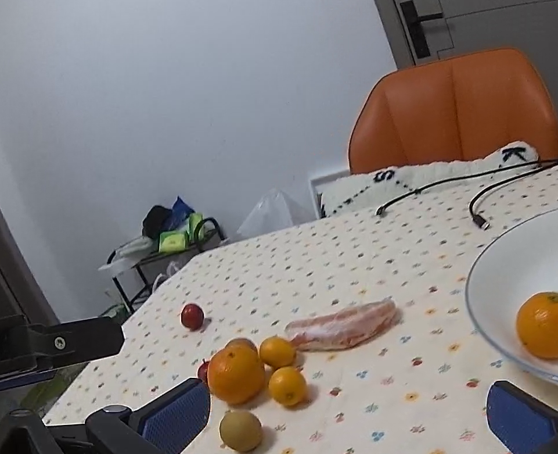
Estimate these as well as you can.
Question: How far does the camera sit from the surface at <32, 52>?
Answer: Looks like 204 centimeters.

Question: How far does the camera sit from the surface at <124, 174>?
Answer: Looks like 216 centimeters.

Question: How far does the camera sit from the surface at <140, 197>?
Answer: Looks like 218 centimeters.

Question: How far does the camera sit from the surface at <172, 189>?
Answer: Looks like 210 centimeters.

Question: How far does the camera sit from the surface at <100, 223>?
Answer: Looks like 233 centimeters.

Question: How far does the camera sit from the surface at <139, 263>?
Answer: Looks like 207 centimeters.

